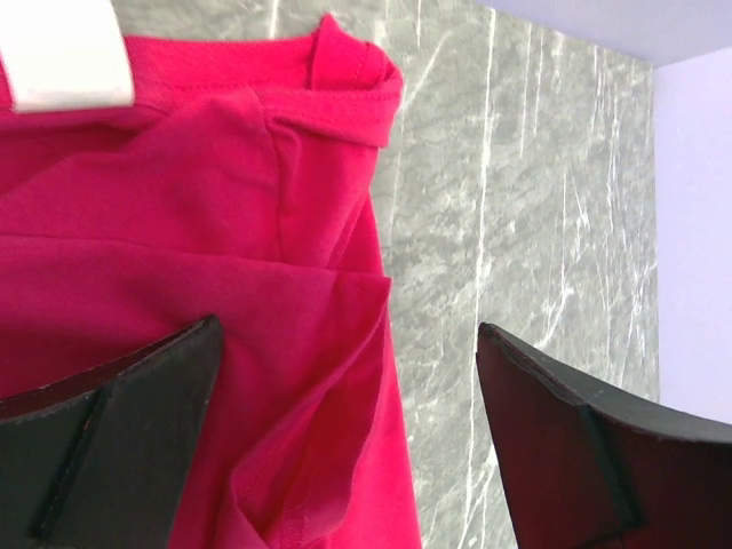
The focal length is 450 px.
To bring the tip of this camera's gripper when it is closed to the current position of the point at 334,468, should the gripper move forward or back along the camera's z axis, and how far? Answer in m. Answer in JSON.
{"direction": "forward", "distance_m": 0.021}

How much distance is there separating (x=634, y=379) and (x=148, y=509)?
1.663 feet

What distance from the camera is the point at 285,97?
6.23 inches

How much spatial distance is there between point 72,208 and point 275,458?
0.346ft

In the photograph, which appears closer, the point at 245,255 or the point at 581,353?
the point at 245,255

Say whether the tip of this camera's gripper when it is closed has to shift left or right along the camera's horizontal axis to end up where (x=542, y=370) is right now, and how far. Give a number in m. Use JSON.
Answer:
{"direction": "right", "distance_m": 0.046}

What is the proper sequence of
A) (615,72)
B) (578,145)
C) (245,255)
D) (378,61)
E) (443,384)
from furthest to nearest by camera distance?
(615,72) → (578,145) → (443,384) → (378,61) → (245,255)

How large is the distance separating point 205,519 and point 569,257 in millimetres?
310

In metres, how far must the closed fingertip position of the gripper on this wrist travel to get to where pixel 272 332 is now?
0.03

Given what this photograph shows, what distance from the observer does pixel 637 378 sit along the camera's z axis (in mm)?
484

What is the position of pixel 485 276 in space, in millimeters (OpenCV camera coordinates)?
(73, -1, 271)

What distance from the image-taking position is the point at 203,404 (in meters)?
0.13

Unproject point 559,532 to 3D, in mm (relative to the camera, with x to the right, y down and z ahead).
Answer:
(38, 49, 85)

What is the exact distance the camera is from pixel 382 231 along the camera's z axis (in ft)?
0.69

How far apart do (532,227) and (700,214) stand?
0.33 meters

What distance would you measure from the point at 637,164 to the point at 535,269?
0.802 feet

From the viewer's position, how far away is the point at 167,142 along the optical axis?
0.445 ft

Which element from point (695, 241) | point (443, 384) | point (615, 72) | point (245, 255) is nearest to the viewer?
point (245, 255)

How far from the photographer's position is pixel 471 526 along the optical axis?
27.1 cm

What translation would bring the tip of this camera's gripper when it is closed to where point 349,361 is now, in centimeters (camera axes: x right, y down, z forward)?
(0.0, 1.6, 2.8)

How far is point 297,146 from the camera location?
161 mm

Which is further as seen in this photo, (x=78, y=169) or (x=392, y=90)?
(x=392, y=90)

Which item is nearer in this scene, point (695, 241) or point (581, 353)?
point (581, 353)

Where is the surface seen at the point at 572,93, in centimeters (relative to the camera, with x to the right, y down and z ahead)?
(16.2, -14.3, 34.5)

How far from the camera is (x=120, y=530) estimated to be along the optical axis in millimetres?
91

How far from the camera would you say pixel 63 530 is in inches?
2.98

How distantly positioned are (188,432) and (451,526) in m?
0.20
